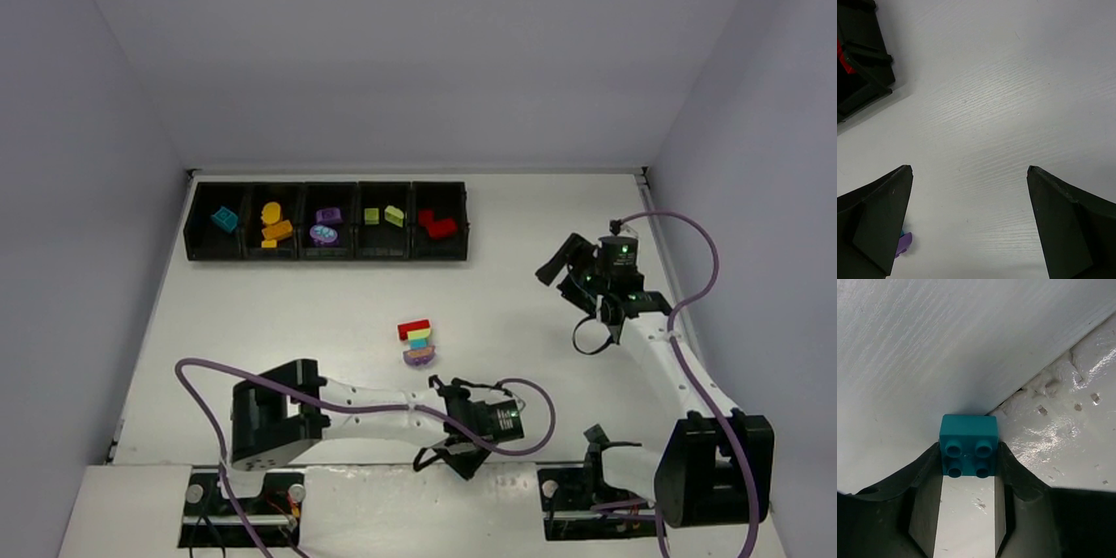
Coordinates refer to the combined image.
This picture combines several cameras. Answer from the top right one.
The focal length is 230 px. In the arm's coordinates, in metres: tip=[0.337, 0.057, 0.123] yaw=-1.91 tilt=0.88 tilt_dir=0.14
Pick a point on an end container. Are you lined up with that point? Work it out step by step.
End container: at (872, 64)
Going straight down, the gripper lands at: (1024, 147)
Gap right in the image ~ -0.200 m
Gap up in the image ~ 0.106 m
Image right, in the arm's axes = (cos(yaw), sin(yaw)) = (cos(-1.91), sin(-1.91)) = (-0.333, -0.943)
Image up, in the arm's axes = (-sin(yaw), cos(yaw)) = (0.943, -0.333)
Move = gap right * image right + gap up * image up = -0.200 * (-0.333, -0.943) + 0.106 * (0.943, -0.333) = (0.167, 0.153) m
Goal = tip + move = (0.337, 0.057) + (0.167, 0.153) = (0.504, 0.210) m
Length of the move = sqrt(0.167**2 + 0.153**2) = 0.226 m
Lined up (within 0.02 m)? 0.226 >= 0.02, so no
